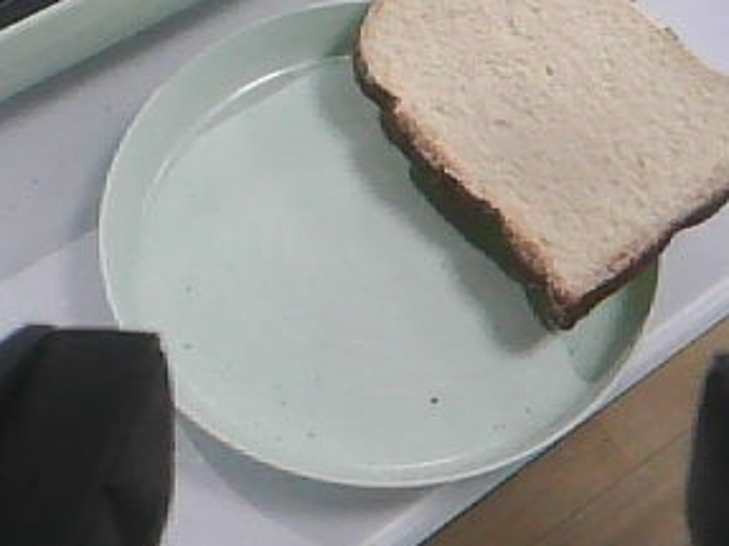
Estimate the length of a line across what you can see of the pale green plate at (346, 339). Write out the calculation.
Actual span ~ 17.4 cm
Edges: (153, 98), (536, 451)
Apparent span = sqrt((536 - 153)**2 + (451 - 98)**2) = 521 px
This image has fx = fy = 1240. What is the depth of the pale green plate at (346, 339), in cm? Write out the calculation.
Distance = focal length * actual span / apparent span = 1240 * 17.4 / 521 = 41.4 cm
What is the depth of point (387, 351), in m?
0.401
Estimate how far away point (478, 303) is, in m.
0.416
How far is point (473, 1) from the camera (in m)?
0.444
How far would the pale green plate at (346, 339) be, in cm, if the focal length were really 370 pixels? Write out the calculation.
Distance = focal length * actual span / apparent span = 370 * 17.4 / 521 = 12.4 cm
